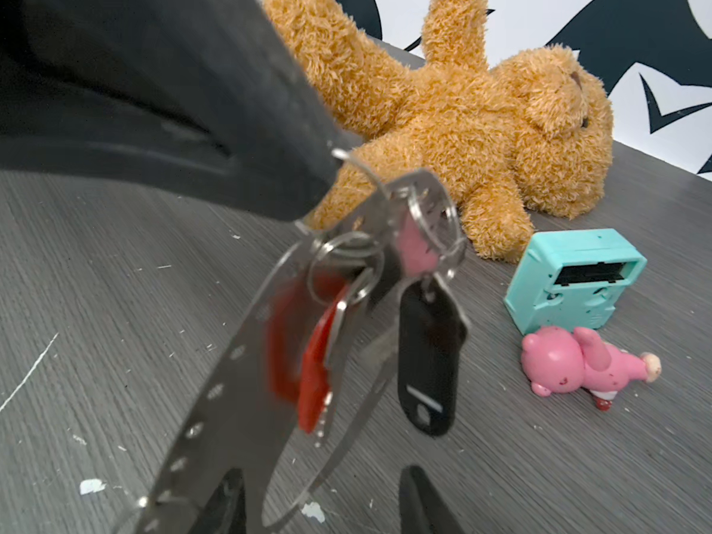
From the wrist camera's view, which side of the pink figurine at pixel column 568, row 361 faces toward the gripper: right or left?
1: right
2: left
2
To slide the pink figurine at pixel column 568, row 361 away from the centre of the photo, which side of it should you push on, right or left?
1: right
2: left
2
